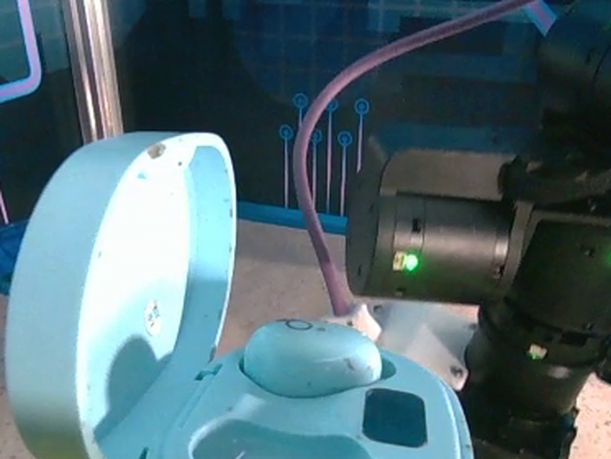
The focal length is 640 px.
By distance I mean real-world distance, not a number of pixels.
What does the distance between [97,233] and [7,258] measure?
429 millimetres

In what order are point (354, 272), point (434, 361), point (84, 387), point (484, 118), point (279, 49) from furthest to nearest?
1. point (279, 49)
2. point (484, 118)
3. point (434, 361)
4. point (354, 272)
5. point (84, 387)

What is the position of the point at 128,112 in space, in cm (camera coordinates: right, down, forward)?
(-23.1, -15.2, 84.1)

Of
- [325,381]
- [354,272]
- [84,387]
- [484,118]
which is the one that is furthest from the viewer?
[484,118]

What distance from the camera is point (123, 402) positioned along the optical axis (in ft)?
0.27

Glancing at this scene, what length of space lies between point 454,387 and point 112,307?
25.8cm

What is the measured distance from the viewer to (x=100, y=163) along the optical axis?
65 mm

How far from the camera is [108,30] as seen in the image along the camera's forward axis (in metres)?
0.79

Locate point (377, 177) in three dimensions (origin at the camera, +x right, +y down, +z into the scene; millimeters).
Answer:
(27, -19, 245)

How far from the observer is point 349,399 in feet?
0.28

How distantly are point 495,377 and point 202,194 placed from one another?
0.23 meters

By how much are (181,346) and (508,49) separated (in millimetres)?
616

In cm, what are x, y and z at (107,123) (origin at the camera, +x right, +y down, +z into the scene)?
(-25.3, -13.4, 82.1)

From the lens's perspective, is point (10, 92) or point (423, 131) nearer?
point (423, 131)

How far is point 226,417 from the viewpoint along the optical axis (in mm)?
78

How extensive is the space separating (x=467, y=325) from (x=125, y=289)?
0.936 feet

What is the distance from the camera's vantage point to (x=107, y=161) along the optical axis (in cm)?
6.5

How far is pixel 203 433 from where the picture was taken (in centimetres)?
7.4

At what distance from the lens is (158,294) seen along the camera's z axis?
0.313 feet

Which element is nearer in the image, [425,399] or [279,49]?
[425,399]

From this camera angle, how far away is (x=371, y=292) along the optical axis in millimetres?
251

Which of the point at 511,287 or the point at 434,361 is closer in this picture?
the point at 511,287

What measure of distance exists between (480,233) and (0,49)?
628 mm
